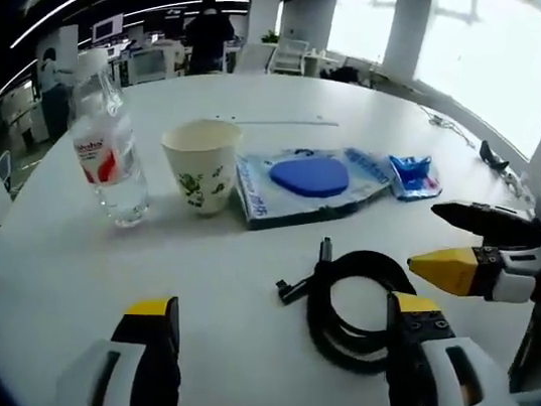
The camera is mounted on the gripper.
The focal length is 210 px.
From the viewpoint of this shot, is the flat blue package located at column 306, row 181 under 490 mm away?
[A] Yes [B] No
A
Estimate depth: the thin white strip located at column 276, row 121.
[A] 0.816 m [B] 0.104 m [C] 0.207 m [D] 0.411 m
D
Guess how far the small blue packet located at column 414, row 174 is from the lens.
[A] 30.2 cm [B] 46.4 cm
A
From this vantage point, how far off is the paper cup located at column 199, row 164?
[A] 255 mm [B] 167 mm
B
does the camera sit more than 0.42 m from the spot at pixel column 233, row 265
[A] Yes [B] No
B
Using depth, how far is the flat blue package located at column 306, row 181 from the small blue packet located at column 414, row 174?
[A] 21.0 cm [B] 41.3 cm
A
